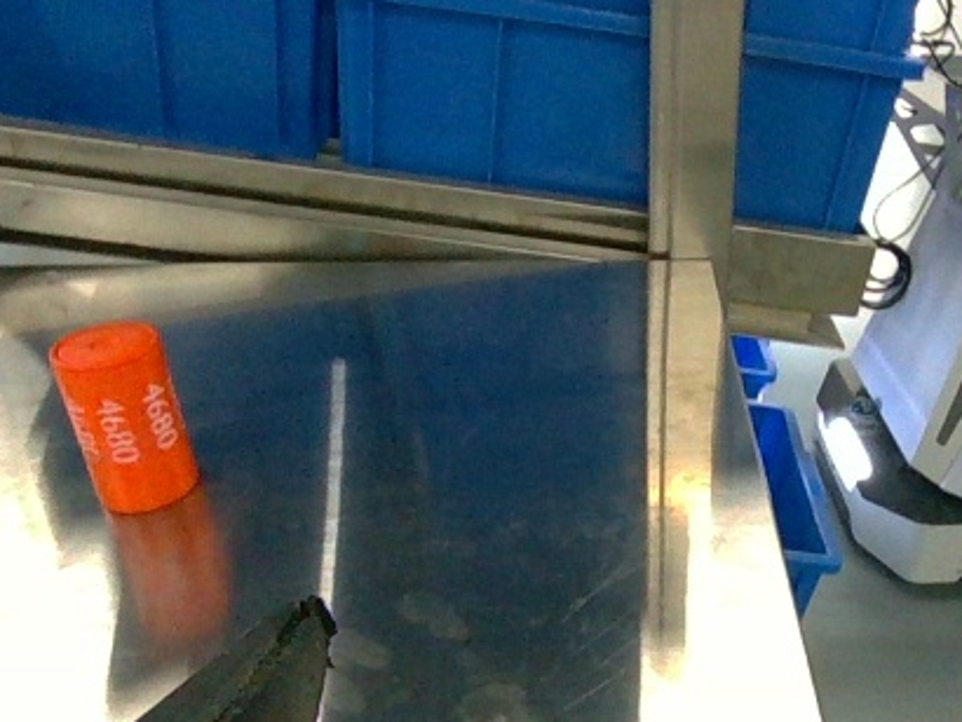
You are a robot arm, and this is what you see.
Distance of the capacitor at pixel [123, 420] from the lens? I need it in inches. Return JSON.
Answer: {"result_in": 17.1}
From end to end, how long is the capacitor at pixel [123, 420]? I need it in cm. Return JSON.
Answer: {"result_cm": 9.3}
